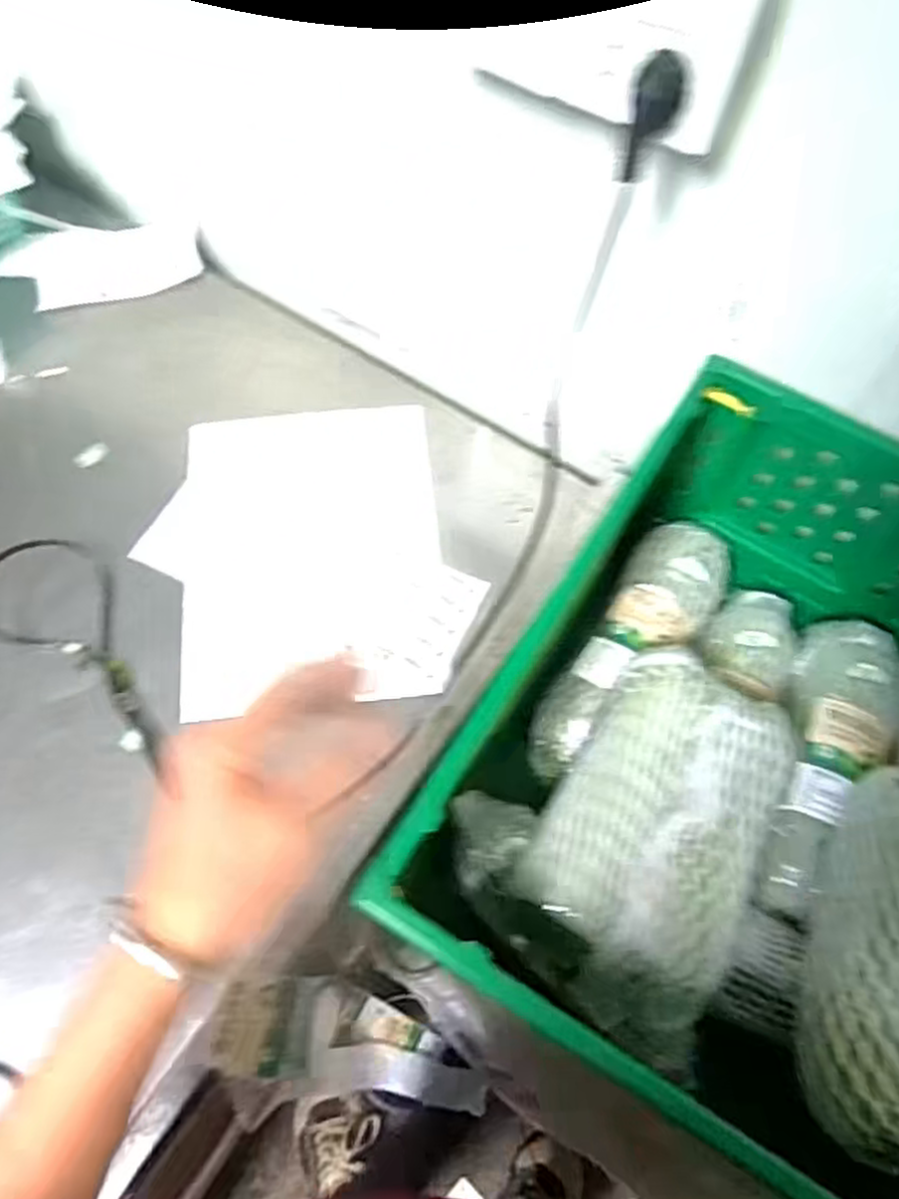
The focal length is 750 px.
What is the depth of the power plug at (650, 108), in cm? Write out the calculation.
Opposite edges: (654, 51), (635, 179)
True span ~ 6.7 cm
Span in pixels = sqrt((654 - 635)**2 + (179 - 51)**2) = 129 px
Distance = focal length * true span / span in pixels = 750 * 6.7 / 129 = 39.0 cm
